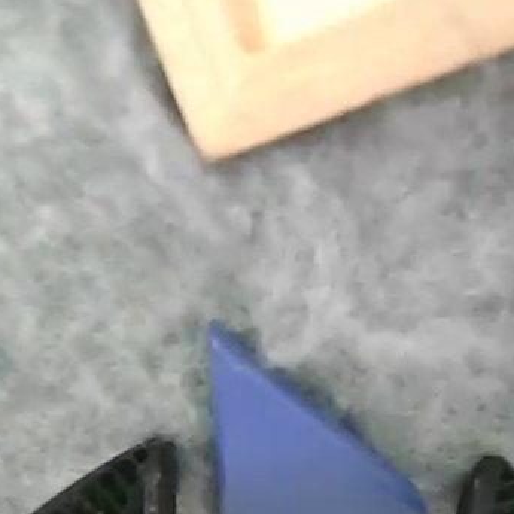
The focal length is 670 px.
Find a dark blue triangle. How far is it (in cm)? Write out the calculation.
Pixel: (303, 493)
Edges: (217, 489), (404, 474)
Apparent size = √((404 - 217)² + (489 - 474)²) = 188 px
True size ≈ 3.0 cm
Distance = focal length · true size / apparent size = 670 · 3.0 / 188 = 10.7 cm
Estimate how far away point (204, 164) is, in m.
0.092
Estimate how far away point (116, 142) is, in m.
0.092
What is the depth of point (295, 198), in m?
0.094
